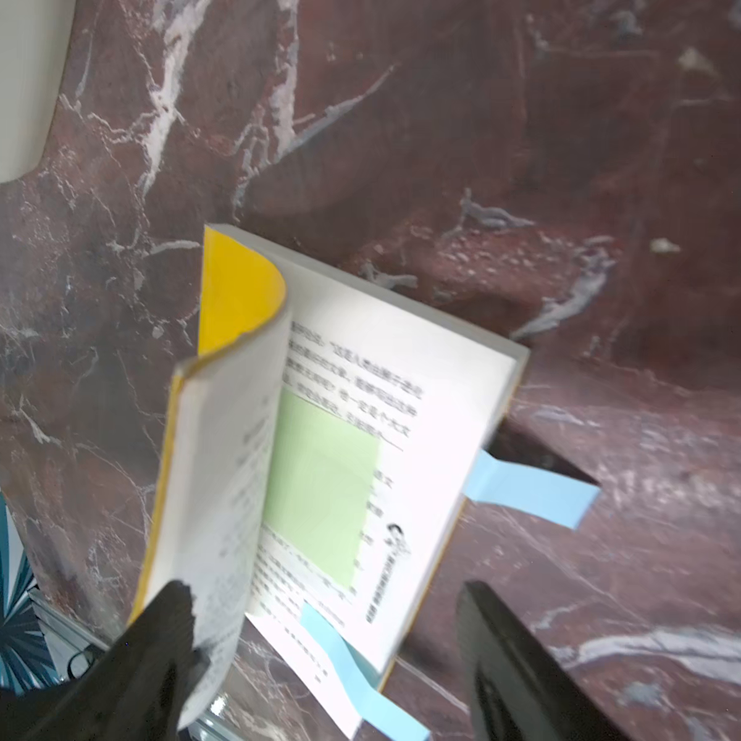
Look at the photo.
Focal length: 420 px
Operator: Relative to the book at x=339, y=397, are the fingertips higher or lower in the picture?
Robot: lower
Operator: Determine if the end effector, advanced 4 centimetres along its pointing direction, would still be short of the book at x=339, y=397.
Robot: yes
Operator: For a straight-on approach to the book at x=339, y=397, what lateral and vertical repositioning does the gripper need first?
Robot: right: 0.5 centimetres, then up: 0.2 centimetres
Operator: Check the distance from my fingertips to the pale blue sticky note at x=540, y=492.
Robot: 9.3 centimetres
